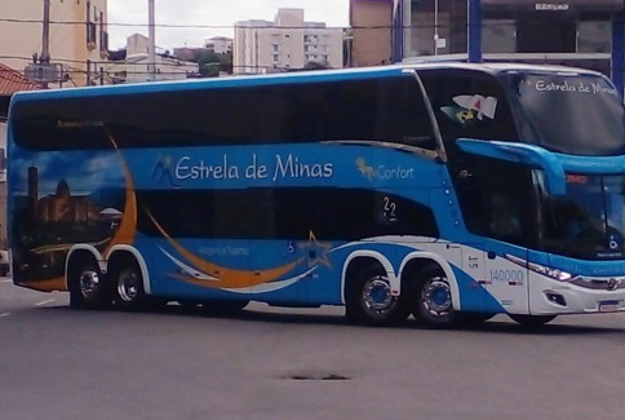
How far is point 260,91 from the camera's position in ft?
79.2

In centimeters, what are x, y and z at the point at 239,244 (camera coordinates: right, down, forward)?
(-128, 61, 2474)

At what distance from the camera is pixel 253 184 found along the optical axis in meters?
24.3

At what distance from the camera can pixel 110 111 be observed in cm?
2652

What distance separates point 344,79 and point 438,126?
207 centimetres

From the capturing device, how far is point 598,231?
842 inches

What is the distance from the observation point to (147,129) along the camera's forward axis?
26024 millimetres

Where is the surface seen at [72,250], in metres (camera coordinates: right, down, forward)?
(-4.64, 0.77, 27.46)

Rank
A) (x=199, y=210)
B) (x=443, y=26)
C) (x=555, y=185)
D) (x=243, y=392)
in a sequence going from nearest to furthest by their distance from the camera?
1. (x=243, y=392)
2. (x=555, y=185)
3. (x=199, y=210)
4. (x=443, y=26)

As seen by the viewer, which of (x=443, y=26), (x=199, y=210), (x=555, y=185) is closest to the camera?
(x=555, y=185)

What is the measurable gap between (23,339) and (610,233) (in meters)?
8.98

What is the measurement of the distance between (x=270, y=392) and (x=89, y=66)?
61039 mm

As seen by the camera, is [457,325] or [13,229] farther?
[13,229]

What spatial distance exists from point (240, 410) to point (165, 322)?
1142 centimetres

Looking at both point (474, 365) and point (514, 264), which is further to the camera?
point (514, 264)

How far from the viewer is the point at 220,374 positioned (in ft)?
53.8

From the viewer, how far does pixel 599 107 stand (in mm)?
21930

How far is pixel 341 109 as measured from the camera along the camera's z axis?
75.7 feet

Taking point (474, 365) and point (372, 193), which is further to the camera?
point (372, 193)

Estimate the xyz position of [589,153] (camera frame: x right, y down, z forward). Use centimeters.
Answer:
(425, -87, 2153)

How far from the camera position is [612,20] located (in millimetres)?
43563

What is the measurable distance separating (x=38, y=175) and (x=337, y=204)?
7.45 m

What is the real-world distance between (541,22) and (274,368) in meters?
28.8
